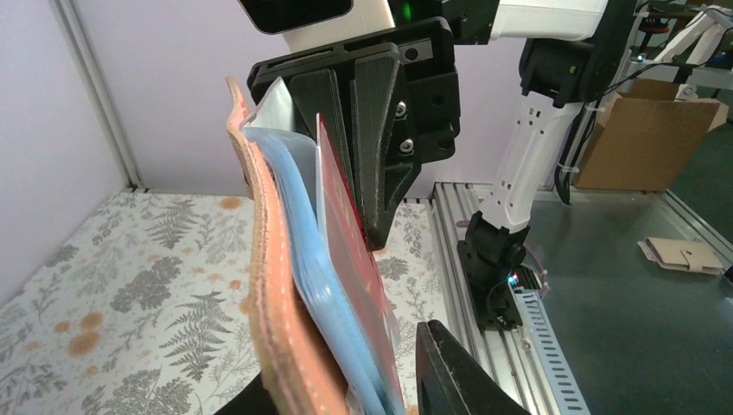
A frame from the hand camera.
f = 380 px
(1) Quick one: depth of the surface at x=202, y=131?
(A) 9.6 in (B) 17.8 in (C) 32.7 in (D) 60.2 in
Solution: (C) 32.7 in
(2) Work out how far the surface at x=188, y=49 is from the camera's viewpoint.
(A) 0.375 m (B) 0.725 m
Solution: (B) 0.725 m
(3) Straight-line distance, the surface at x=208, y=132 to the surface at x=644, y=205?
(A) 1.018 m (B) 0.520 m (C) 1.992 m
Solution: (A) 1.018 m
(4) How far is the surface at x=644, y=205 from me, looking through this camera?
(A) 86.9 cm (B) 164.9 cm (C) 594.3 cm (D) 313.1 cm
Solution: (A) 86.9 cm
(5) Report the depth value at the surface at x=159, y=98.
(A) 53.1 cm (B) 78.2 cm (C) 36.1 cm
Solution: (B) 78.2 cm
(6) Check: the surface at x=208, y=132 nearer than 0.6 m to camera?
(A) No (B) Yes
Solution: (A) No
